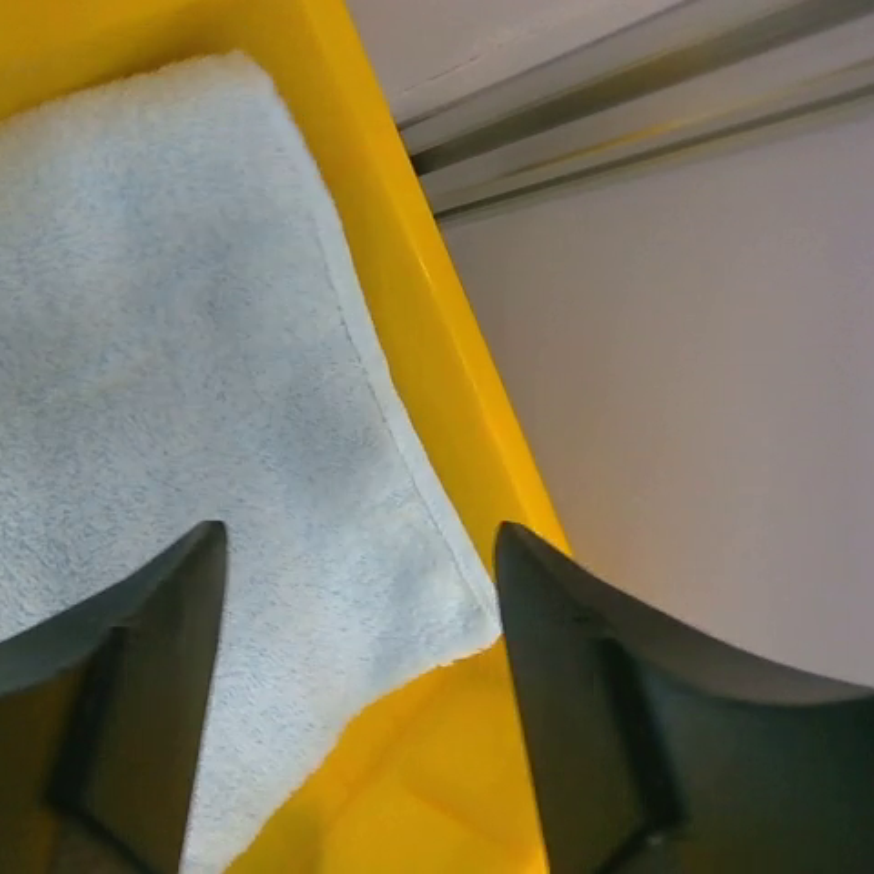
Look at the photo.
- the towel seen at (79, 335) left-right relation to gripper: left
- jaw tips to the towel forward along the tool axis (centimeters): 3.2
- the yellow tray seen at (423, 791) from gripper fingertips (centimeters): 12.6
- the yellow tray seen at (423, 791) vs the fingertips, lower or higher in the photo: lower
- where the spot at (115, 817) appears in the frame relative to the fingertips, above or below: below
